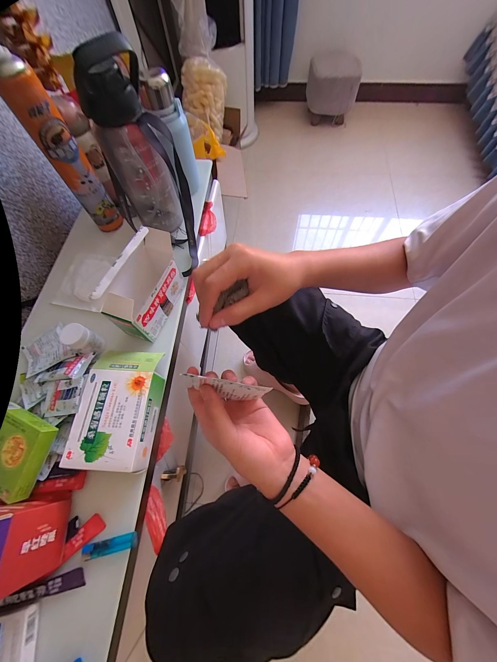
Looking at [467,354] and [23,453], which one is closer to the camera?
[467,354]

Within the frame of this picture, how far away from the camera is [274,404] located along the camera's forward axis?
32.65 inches

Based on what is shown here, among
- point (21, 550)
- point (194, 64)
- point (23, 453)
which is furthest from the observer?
point (194, 64)

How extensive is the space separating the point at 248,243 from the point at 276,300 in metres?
1.09

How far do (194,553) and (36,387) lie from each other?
0.39 metres

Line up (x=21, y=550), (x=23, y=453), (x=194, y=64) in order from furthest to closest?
1. (x=194, y=64)
2. (x=23, y=453)
3. (x=21, y=550)

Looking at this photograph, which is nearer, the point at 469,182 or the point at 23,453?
the point at 23,453

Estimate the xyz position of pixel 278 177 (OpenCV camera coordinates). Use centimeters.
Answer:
(16.0, -82.7, 132.0)

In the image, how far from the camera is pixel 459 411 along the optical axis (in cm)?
21.3

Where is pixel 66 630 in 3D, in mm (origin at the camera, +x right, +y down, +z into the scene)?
(-252, 417, 339)

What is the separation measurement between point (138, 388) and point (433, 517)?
413 millimetres

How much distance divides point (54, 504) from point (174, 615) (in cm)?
22.1

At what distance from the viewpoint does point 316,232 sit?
2.69 m

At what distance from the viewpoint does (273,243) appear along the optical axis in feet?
4.28

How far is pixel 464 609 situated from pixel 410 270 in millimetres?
346

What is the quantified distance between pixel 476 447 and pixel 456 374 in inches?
2.36

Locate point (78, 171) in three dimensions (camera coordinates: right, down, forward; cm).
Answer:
(-34.3, -32.3, 49.3)

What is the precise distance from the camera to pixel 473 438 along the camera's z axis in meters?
0.20

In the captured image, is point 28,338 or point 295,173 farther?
point 295,173

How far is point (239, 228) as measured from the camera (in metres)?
1.22

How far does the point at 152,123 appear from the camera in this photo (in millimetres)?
405

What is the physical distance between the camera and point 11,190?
57.4cm

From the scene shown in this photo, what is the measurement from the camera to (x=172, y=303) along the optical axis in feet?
1.72
